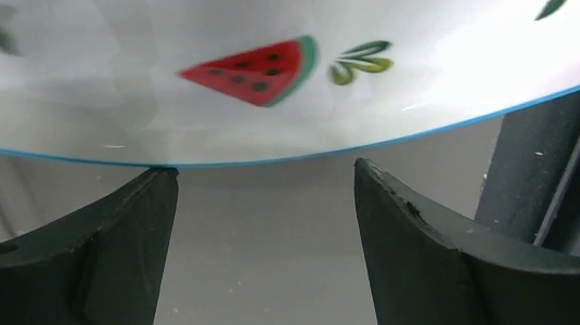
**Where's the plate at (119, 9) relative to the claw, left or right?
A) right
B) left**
B

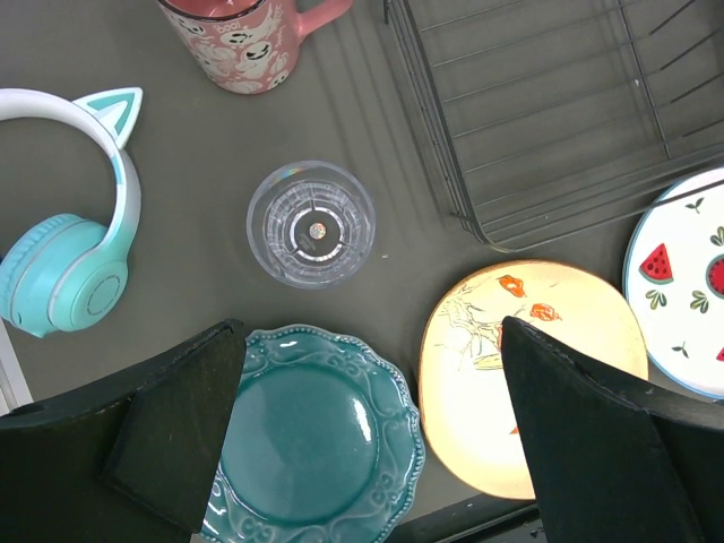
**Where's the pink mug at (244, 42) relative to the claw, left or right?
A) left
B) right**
A

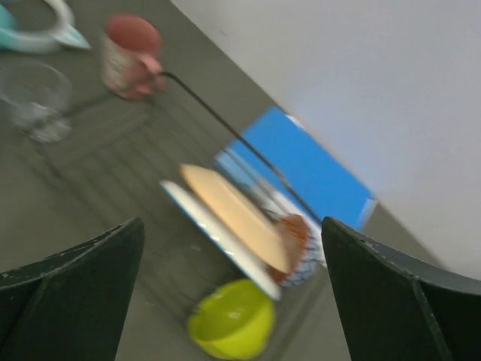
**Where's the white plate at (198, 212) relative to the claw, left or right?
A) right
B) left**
B

